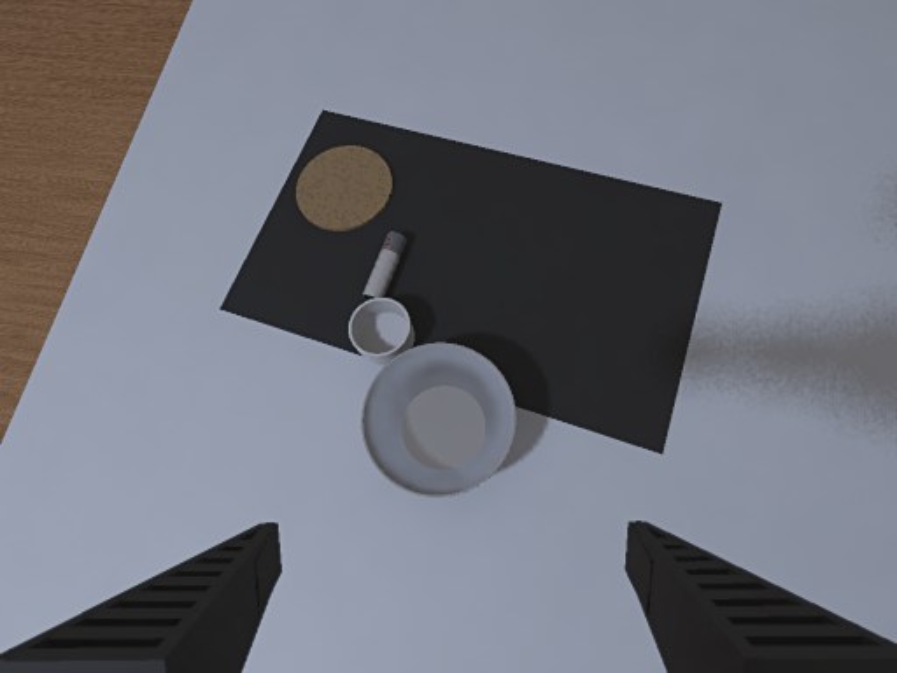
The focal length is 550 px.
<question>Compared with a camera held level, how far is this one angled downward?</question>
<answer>~70°</answer>
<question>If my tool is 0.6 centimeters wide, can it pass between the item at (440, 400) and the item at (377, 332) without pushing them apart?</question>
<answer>Yes</answer>
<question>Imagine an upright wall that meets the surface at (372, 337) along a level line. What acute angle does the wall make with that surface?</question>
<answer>~90°</answer>
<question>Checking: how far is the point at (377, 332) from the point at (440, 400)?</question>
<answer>~8.4 centimeters</answer>
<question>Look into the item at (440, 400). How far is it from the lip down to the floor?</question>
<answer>~4.2 centimeters</answer>
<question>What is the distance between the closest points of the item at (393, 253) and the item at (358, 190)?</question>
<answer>~2.9 centimeters</answer>
